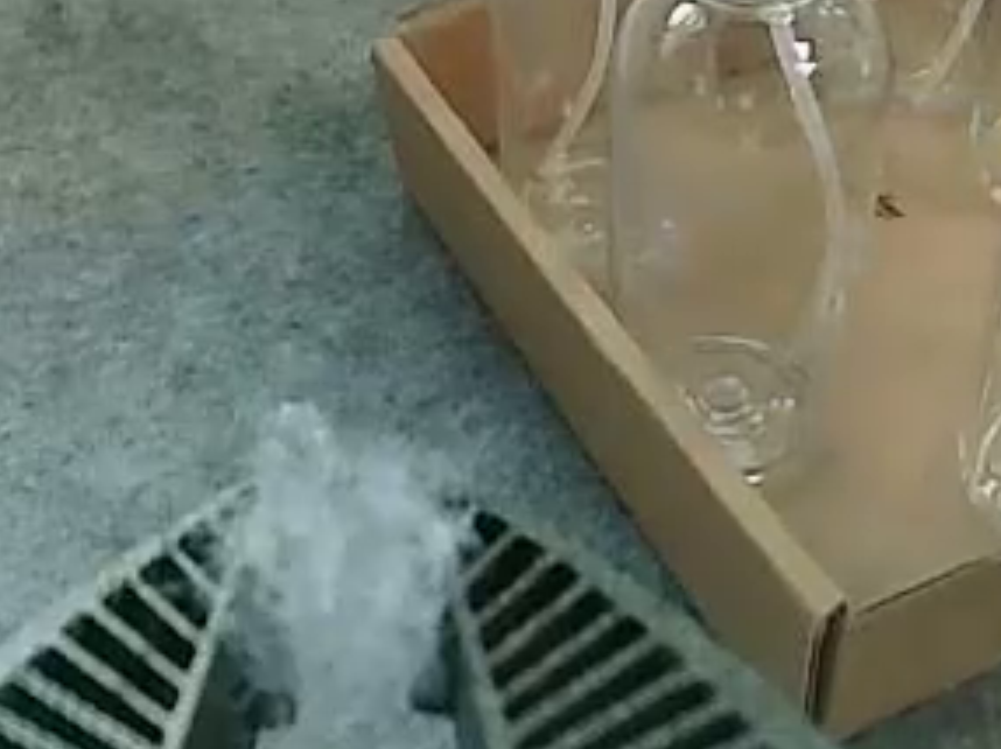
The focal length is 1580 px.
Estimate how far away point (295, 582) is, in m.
0.118
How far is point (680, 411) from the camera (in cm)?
24.4
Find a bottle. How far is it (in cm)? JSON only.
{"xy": [750, 50], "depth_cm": 21.9}
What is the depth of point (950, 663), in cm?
24.5
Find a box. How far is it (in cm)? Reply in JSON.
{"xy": [813, 600], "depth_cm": 21.8}
